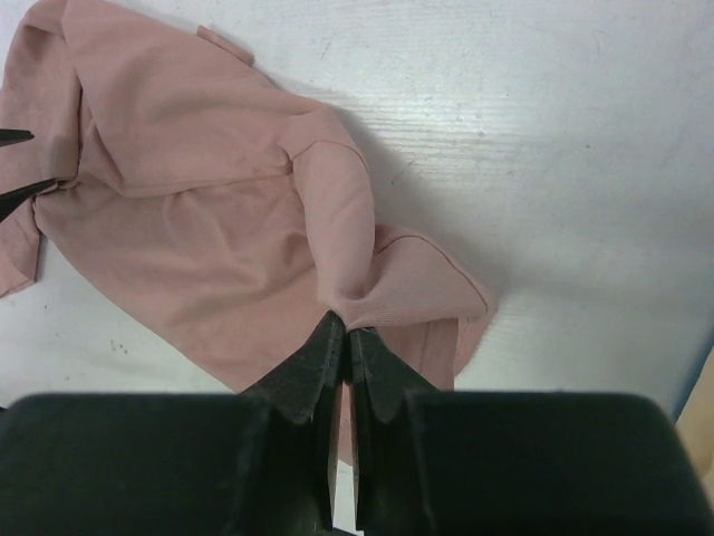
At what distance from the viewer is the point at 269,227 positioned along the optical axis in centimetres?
31.9

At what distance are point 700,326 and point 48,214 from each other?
0.50 metres

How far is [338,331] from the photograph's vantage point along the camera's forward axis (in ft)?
0.41

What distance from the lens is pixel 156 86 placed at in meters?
0.32

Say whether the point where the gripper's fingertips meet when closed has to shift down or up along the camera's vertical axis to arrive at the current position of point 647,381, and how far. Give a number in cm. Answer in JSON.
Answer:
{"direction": "down", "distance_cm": 5.0}

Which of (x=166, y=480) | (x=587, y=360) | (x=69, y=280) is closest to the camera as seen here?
(x=166, y=480)

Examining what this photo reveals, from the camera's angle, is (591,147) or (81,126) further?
(81,126)

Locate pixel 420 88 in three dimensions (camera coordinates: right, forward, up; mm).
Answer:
(42, 280, 114)

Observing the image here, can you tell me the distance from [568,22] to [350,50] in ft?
0.43

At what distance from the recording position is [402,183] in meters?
0.30

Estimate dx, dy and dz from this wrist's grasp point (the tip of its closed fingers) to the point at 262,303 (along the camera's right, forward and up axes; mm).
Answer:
(-68, 189, -9)

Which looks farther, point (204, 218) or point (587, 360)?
point (204, 218)

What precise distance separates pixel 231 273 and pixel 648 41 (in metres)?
0.30

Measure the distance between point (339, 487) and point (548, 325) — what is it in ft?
0.70

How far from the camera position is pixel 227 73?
0.31m

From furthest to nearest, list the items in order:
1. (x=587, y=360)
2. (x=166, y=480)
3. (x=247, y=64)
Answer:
(x=247, y=64), (x=587, y=360), (x=166, y=480)

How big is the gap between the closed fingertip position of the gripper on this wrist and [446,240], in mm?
160

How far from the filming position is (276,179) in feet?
1.04

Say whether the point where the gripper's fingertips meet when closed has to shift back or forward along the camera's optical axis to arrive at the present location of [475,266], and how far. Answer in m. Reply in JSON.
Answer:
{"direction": "forward", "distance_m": 0.138}

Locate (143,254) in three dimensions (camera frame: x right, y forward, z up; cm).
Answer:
(-17.6, 36.5, 1.0)

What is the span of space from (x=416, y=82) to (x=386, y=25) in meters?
0.04

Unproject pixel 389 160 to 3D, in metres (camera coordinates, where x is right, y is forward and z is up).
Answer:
(0.024, 0.296, 0.071)

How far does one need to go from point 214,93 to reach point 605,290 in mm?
288

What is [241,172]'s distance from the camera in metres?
0.32

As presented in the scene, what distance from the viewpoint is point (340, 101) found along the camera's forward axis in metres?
0.30

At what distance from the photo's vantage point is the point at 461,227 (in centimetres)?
28.6

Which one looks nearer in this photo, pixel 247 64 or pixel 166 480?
pixel 166 480
